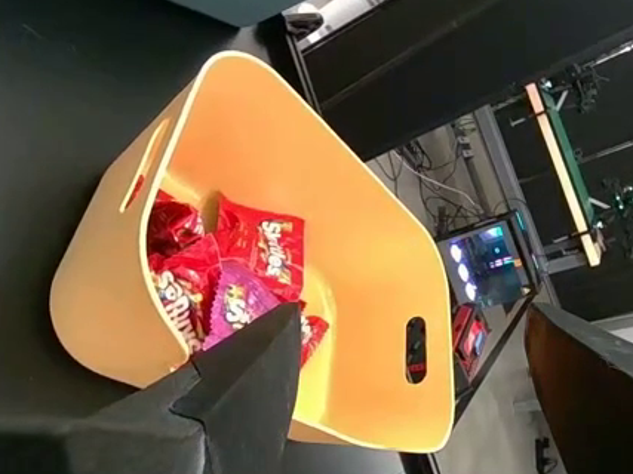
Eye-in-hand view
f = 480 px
lens-to-yellow plastic bin near (x=316, y=240) distance (cm) = 43.2
the surface at (x=30, y=338) to the yellow plastic bin near (x=316, y=240) dist (cm) = 22.7
which farther the surface at (x=478, y=214) or the surface at (x=85, y=83) = surface at (x=478, y=214)
nearer of the surface at (x=181, y=304) and the surface at (x=491, y=422) = surface at (x=181, y=304)
the surface at (x=85, y=83) / the surface at (x=478, y=214) distance (cm) = 288.5
